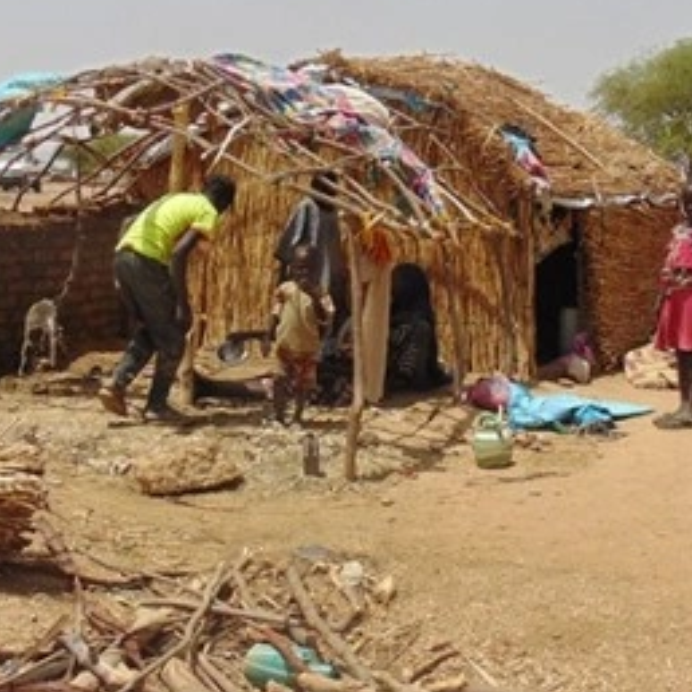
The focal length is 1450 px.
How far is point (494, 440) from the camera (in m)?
7.67
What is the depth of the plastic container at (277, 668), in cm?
432.4
